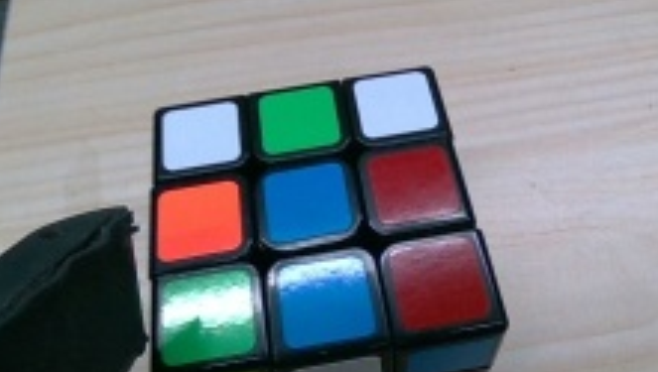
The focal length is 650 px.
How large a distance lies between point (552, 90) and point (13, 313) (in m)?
0.167

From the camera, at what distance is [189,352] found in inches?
4.04

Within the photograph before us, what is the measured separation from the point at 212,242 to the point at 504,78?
121 millimetres

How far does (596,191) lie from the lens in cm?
17.2

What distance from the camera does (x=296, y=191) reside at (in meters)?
0.115

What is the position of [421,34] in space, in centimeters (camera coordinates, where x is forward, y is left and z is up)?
(21.2, -3.1, 5.0)

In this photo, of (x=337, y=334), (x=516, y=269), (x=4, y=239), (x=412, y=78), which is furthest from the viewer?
(x=4, y=239)

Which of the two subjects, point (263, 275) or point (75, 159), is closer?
point (263, 275)

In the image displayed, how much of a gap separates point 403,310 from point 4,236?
13.4cm

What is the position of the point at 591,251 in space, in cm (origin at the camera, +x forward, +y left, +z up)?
(16.3, -6.9, -1.7)

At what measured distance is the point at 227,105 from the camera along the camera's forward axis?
12.9 cm

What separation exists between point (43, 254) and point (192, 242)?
0.124ft

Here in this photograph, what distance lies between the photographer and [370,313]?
10.2 cm

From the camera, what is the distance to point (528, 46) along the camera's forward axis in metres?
0.204

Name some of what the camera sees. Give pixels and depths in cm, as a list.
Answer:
- puzzle cube (326, 257): 10.8 cm

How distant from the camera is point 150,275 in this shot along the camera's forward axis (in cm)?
11.1

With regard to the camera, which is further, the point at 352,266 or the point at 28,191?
the point at 28,191

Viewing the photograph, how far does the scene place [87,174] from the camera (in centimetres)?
19.7
